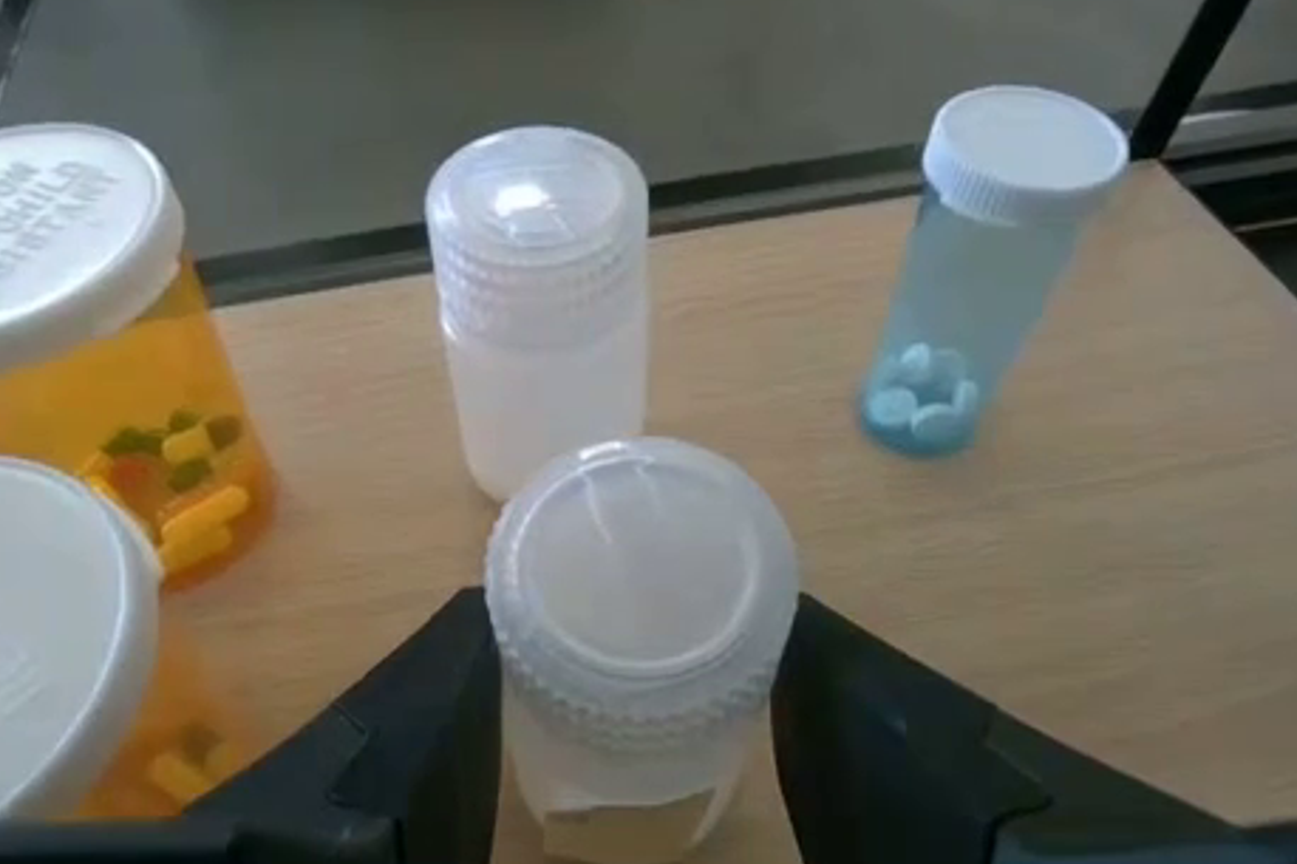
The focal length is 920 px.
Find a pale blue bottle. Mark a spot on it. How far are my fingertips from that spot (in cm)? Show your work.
Where the fingertips would meet: pixel (636, 634), depth: about 11.0 cm
Pale blue bottle: pixel (984, 270), depth: about 13.9 cm
Ahead = object depth - fingertip depth = 13.9 - 11.0 = 2.9 cm
Right of the fingertips: about 5.6 cm
Down from the fingertips: about -5.0 cm
Straight-line distance = sqrt(ahead^2 + right^2 + down^2) = sqrt(2.9^2 + 5.6^2 + (-5.0)^2) = 8.0 cm
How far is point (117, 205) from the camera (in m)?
0.121
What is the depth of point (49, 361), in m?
0.114
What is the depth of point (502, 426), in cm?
15.1
